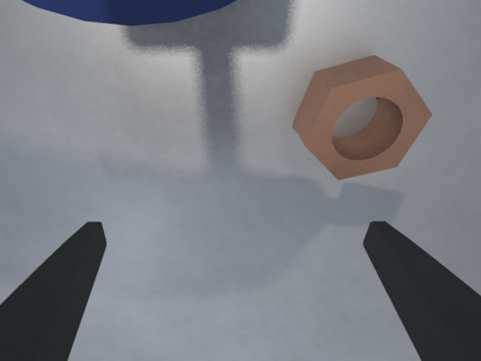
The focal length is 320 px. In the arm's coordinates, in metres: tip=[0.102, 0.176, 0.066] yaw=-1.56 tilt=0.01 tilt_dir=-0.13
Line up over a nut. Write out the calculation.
Nut: at (378, 134)
Where the gripper would land: (231, 187)
Error right in the picture ≈ 0.057 m
Error up in the picture ≈ 0.033 m
Picture right, in the arm's axes = (cos(yaw), sin(yaw)) = (cos(-1.56), sin(-1.56)) = (0.011, -1.000)
Picture up, in the arm's axes = (-sin(yaw), cos(yaw)) = (1.000, 0.011)
Move = error right × picture right + error up × picture up = 0.057 × (0.011, -1.000) + 0.033 × (1.000, 0.011) = (0.034, -0.057) m
Goal = tip + move = (0.102, 0.176) + (0.034, -0.057) = (0.136, 0.119) m
Length of the move = √(0.034² + (-0.057)²) = 0.066 m
Lined up before moving (within 0.02 m)? 0.066 ≥ 0.02, so no
